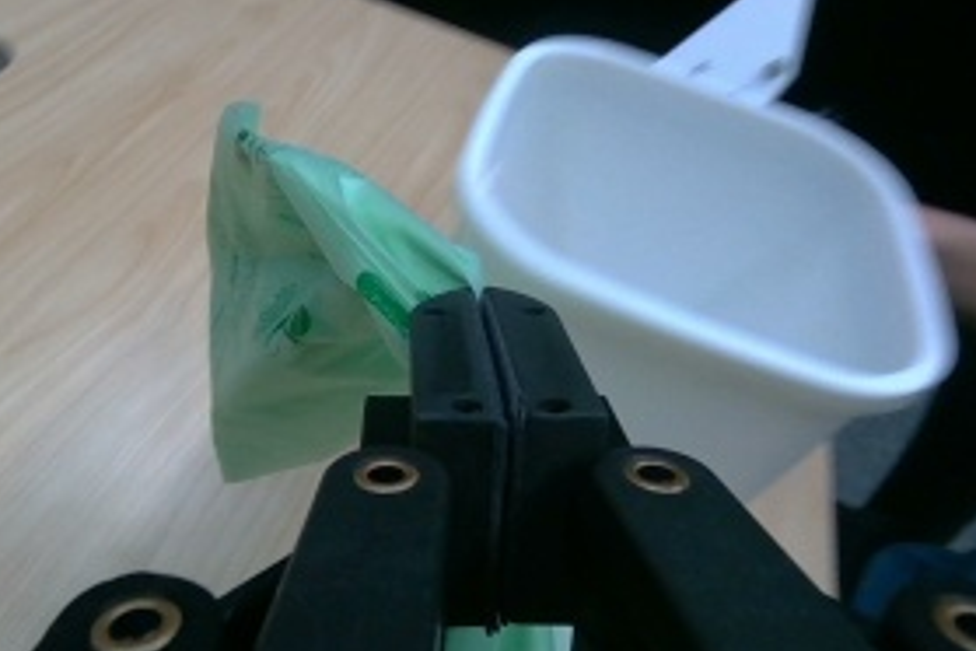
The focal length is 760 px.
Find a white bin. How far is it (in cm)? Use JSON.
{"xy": [690, 215], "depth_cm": 26.7}
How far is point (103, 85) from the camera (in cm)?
44.4
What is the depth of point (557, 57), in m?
0.246
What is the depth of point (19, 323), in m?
0.320
